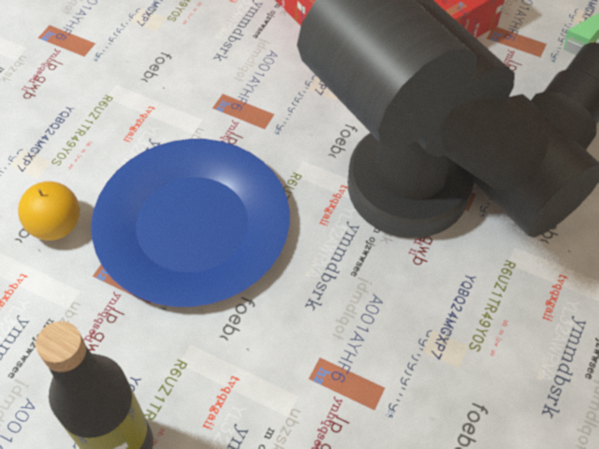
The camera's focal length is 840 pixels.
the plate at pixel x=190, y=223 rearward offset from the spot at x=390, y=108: 10 inches
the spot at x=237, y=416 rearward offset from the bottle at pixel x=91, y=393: 7 inches
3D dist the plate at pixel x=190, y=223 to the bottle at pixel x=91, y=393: 12 inches
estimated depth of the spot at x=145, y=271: 33 inches
